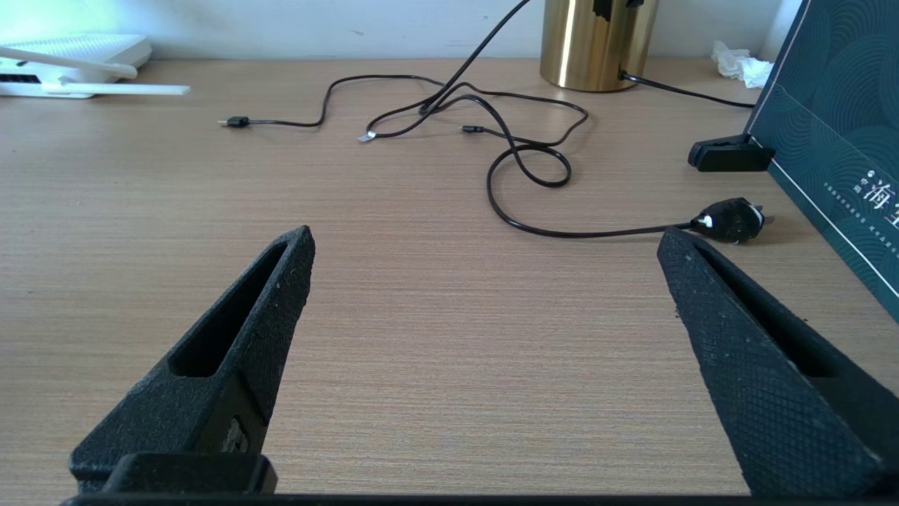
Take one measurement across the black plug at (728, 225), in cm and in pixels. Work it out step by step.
Actual size ≈ 2.8 cm
Opposite edges: (721, 202), (733, 242)
Size in the image = √((733 - 721)² + (242 - 202)²) = 42 px
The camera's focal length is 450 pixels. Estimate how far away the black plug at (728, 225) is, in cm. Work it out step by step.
Distance = focal length · actual size / size in the image = 450 · 2.8 / 42 = 30.0 cm
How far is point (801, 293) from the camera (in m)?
0.273
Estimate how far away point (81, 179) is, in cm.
38.4
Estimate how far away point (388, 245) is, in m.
0.309
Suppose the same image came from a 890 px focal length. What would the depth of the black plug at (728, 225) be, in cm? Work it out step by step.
Distance = focal length · actual size / size in the image = 890 · 2.8 / 42 = 59.3 cm
